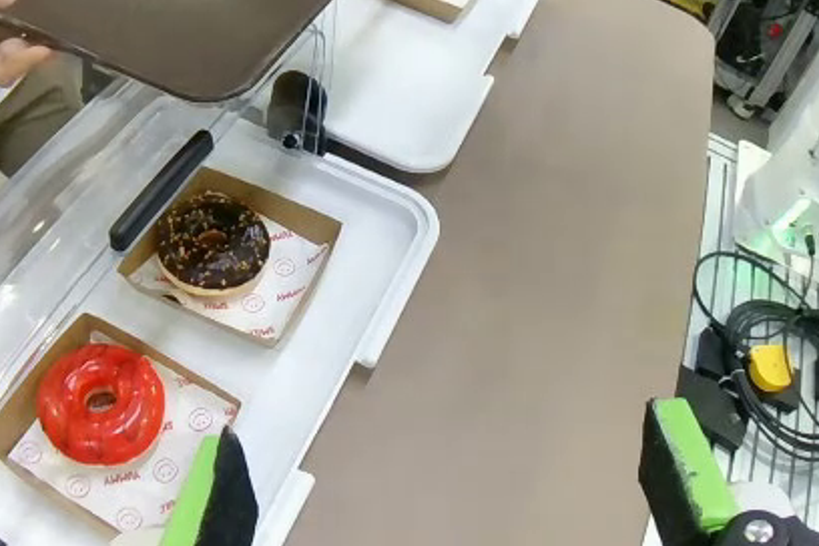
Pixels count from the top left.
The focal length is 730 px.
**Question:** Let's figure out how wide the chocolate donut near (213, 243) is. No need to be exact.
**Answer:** About 9 centimeters across.

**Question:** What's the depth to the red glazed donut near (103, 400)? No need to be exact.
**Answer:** Looks like 49 centimeters.

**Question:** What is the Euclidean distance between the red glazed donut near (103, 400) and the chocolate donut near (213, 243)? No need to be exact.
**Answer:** approx 15 centimeters

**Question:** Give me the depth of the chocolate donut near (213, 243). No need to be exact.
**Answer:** Depth: 57 centimeters.

